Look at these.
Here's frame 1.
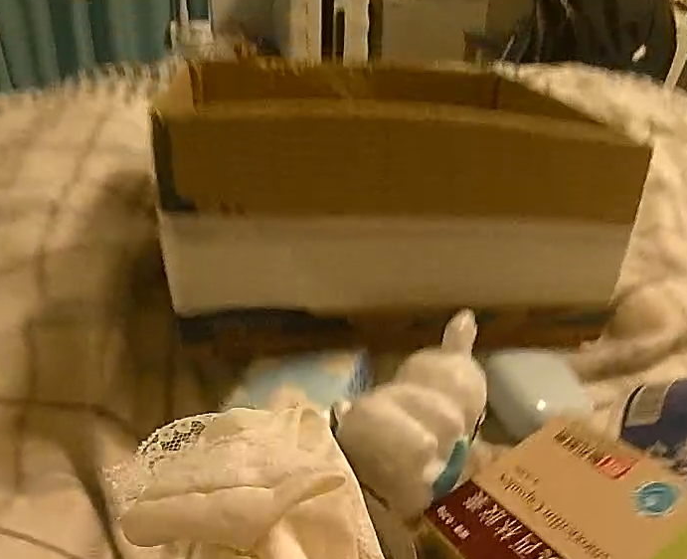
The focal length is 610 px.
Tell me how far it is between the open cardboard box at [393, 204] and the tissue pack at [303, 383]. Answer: 82 mm
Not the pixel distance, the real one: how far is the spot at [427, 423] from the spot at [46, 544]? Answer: 150 mm
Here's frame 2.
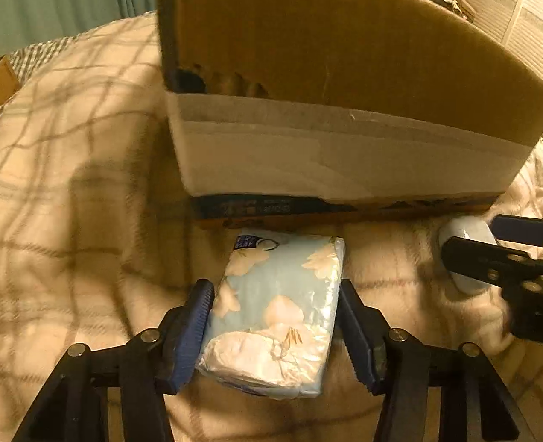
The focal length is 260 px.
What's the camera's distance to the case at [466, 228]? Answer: 126 mm
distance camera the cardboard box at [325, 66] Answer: 67 mm
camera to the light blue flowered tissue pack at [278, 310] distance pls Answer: 97 mm
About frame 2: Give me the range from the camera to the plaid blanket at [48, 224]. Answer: 111 mm
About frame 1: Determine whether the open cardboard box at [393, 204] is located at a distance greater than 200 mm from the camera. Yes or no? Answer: yes
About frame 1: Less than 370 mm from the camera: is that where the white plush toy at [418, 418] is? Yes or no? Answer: yes
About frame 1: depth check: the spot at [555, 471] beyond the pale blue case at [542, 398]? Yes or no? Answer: no
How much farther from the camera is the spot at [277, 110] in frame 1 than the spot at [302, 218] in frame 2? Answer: 103 mm
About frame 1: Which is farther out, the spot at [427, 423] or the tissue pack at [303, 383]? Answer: the tissue pack at [303, 383]
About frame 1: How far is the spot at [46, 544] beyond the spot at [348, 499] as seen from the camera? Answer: 74 mm
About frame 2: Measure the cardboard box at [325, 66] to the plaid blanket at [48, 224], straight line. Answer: 159 mm
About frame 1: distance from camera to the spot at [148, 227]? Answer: 342 mm
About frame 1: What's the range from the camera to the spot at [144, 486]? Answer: 120 mm
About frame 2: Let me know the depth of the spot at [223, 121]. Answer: 79 mm
